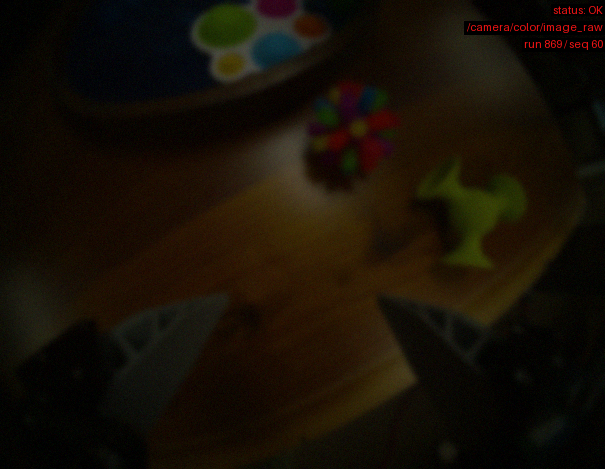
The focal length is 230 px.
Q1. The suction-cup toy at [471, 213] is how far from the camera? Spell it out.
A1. Nineteen centimetres

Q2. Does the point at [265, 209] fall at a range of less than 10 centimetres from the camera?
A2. No

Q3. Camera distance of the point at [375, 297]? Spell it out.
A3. Twenty-two centimetres

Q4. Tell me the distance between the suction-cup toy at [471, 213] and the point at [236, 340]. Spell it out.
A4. Twenty-four centimetres

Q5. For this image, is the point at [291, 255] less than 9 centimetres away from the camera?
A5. No

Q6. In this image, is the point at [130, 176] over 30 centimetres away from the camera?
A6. No

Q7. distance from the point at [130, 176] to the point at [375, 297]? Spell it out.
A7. Twenty-seven centimetres

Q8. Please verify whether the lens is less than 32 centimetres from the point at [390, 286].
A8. Yes

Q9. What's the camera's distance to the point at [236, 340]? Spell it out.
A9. Twenty centimetres

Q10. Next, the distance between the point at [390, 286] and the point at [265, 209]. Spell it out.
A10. Fourteen centimetres

